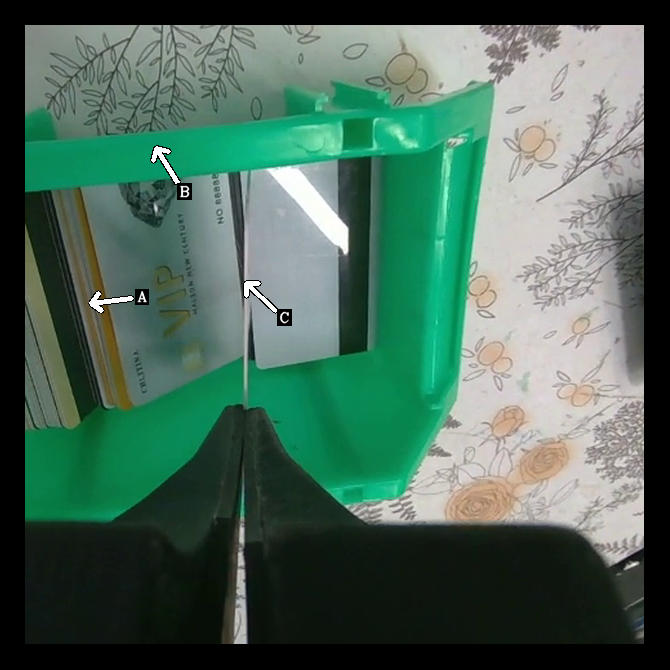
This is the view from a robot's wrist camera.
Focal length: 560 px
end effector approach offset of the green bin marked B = 2.8 centimeters.
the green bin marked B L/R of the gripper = Left.
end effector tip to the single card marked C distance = 7.3 centimeters.
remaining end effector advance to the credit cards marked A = 4.6 centimeters.
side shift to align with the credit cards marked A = 5.2 centimeters left.
